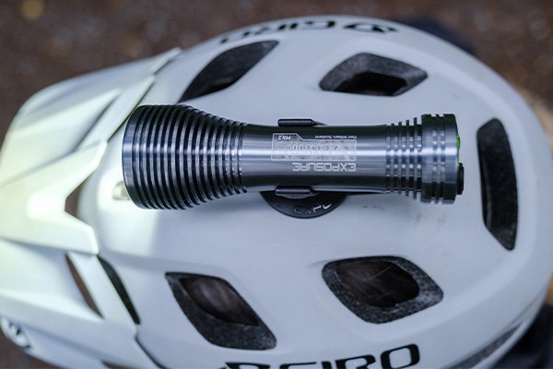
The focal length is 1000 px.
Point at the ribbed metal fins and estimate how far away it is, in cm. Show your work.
Pixel: (182, 157)
Edge pixels: (124, 143), (238, 166)
Size in the image = sqrt((238 - 124)^2 + (166 - 143)^2) = 116 px
Physical size ≈ 4.0 cm
Distance from the camera = focal length * physical size / size in the image = 1000 * 4.0 / 116 = 34.5 cm
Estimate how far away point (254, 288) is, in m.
0.382
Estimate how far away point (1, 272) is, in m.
0.454
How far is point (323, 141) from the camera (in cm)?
33.9
